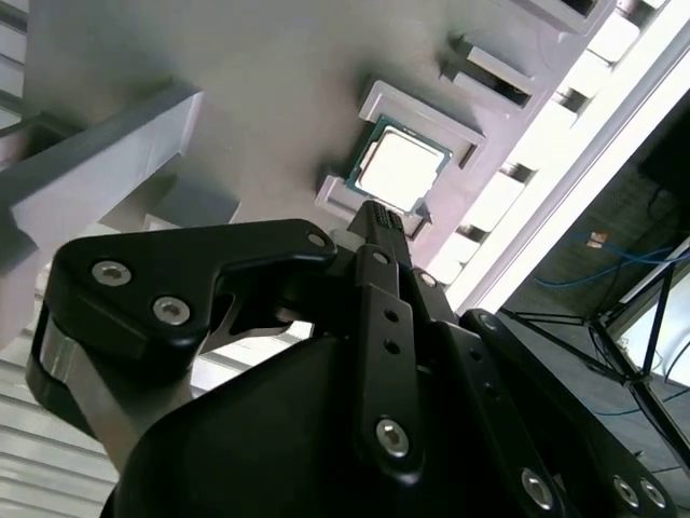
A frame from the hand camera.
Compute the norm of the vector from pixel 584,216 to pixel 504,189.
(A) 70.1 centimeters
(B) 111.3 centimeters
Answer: (B)
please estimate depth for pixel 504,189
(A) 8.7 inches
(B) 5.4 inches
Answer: (A)
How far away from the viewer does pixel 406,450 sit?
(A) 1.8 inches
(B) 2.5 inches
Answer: (B)
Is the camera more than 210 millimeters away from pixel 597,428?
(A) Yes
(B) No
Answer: (B)
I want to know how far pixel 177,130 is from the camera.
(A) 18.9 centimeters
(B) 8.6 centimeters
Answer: (A)
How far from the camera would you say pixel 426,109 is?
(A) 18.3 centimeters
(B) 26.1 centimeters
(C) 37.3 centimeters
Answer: (A)
